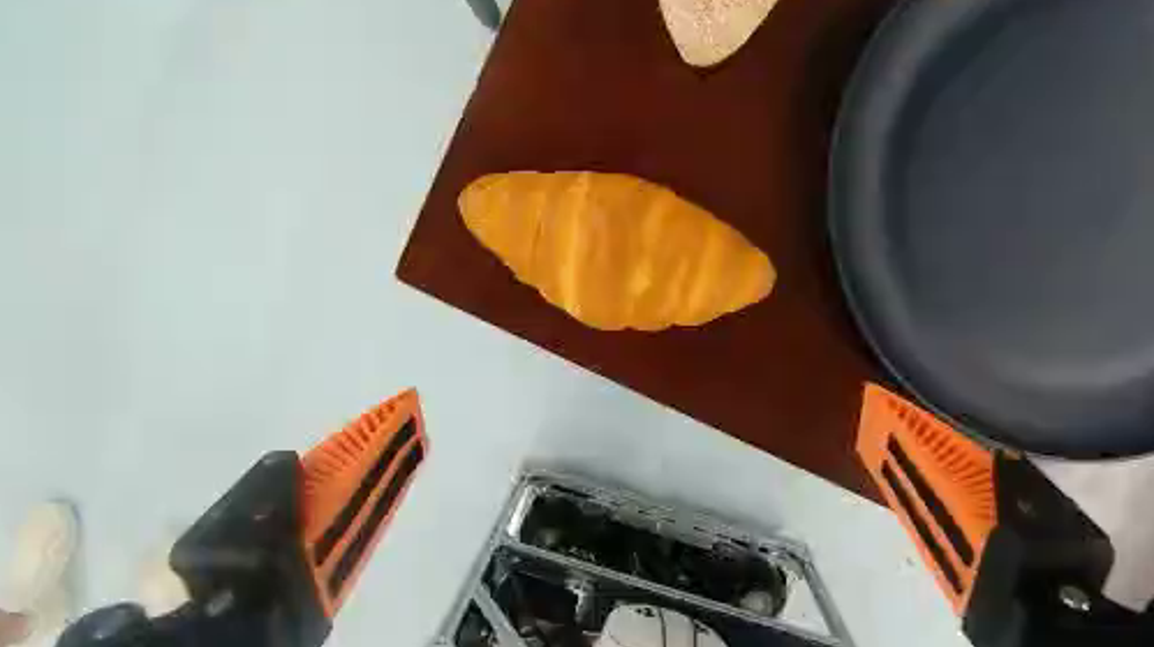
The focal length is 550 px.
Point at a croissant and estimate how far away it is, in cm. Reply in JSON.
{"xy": [616, 250], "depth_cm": 22.4}
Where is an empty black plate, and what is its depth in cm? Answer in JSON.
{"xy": [1095, 174], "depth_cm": 25.9}
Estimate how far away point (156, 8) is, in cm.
101.4
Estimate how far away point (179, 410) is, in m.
1.087
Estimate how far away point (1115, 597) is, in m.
0.282
